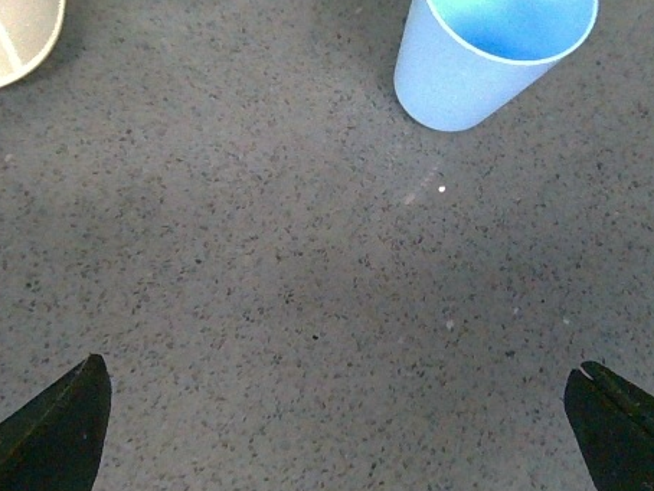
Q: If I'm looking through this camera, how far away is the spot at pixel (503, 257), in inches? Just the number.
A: 12.0
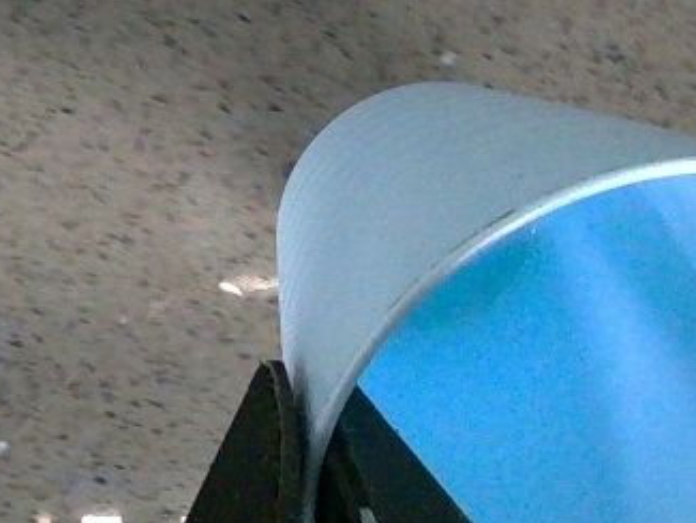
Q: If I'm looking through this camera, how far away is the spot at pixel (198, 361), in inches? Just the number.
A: 8.4
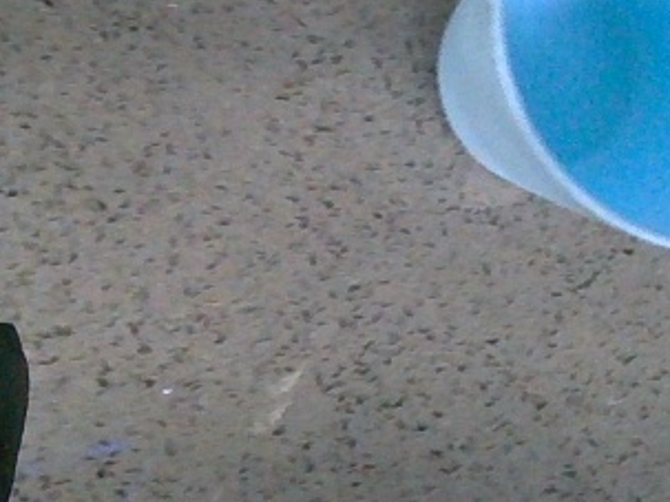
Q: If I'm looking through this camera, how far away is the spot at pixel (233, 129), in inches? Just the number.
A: 8.5
